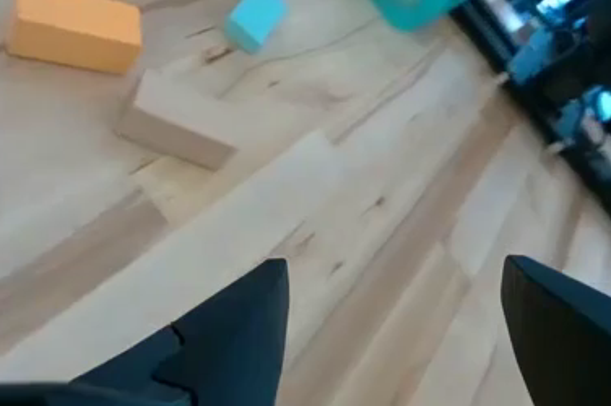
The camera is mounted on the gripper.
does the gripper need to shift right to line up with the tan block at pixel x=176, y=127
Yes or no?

no

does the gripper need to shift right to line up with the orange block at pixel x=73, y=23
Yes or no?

no

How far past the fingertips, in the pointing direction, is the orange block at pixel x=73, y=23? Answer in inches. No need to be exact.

7 inches

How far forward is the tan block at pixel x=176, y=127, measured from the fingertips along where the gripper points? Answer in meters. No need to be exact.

0.19 meters

